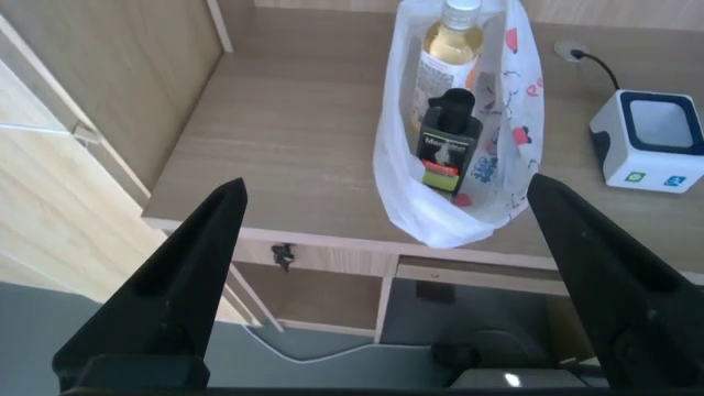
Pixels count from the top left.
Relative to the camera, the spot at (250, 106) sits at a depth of 0.560 meters.
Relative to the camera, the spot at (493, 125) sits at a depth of 0.511 meters.
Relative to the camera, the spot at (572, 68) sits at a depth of 0.604 meters.
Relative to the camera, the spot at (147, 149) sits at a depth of 0.484 meters.
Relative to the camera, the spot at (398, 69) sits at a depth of 0.412 meters.
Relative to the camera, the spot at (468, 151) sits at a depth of 0.397 meters.
